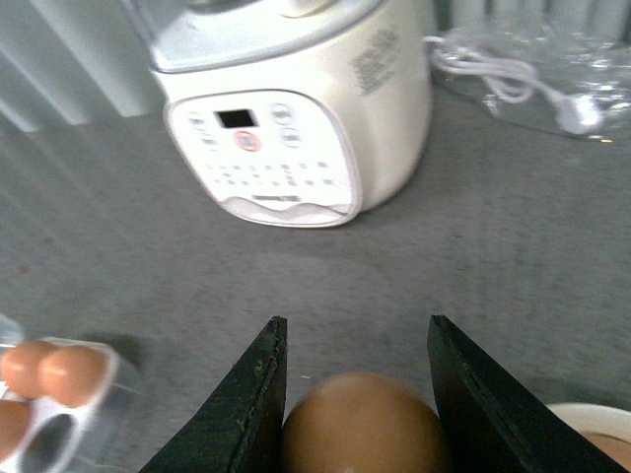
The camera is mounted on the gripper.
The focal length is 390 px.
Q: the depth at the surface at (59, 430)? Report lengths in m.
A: Roughly 0.274 m
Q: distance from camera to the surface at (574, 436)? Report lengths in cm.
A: Roughly 6.1 cm
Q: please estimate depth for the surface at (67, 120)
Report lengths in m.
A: Roughly 0.738 m
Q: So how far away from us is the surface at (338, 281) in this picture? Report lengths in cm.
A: Roughly 31.8 cm
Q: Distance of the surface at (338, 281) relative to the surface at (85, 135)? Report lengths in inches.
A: Roughly 24.3 in
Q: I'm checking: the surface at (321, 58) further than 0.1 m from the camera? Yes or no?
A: Yes
